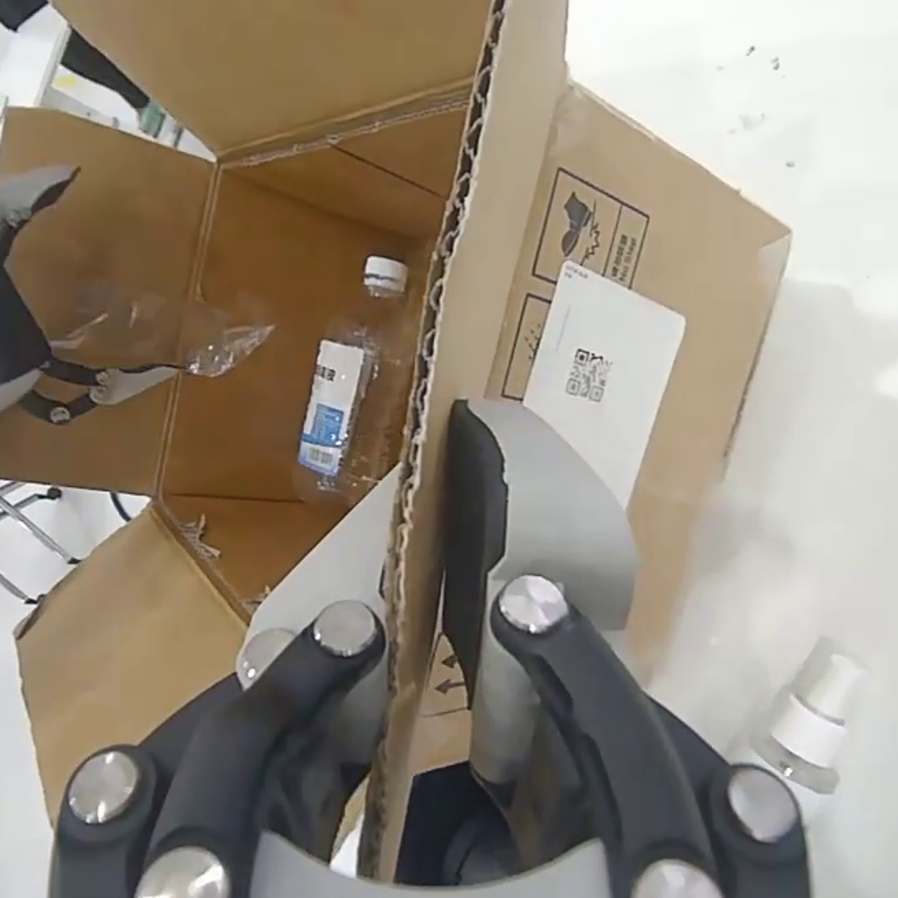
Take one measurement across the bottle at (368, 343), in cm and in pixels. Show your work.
Real span: about 17.1 cm
Edges: (338, 498), (386, 258)
Span in pixels = sqrt((386 - 338)^2 + (498 - 258)^2) = 245 px
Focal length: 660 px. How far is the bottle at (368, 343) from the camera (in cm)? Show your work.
Depth = focal length * real span / span in pixels = 660 * 17.1 / 245 = 46.1 cm
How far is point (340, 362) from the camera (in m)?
0.450
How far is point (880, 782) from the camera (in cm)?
26.5
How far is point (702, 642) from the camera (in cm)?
32.9
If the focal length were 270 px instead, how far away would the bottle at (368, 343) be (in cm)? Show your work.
Depth = focal length * real span / span in pixels = 270 * 17.1 / 245 = 18.8 cm
